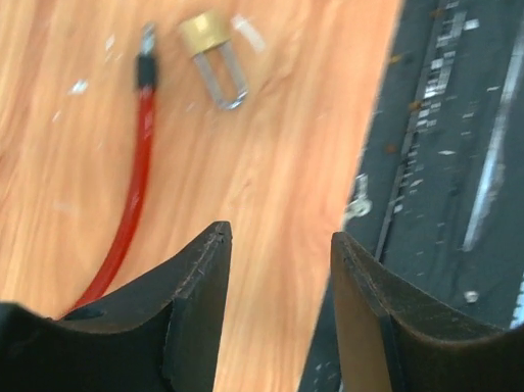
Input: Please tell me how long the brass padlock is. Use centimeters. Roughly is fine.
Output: 7 cm.
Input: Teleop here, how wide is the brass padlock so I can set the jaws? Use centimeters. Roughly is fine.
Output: 3 cm.
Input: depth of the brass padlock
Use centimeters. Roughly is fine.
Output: 33 cm.
